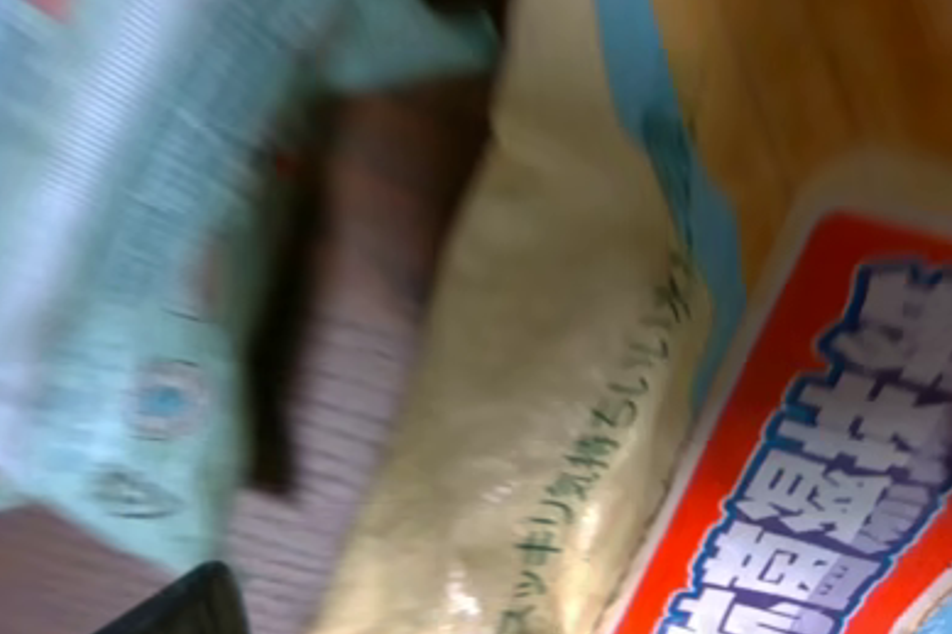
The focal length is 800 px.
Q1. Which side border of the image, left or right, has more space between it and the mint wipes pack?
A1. right

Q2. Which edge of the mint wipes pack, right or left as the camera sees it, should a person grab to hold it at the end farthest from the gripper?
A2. left

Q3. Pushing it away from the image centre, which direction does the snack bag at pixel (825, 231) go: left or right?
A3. right

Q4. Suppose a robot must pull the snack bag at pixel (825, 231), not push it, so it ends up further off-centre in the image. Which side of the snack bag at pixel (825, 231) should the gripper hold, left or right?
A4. right

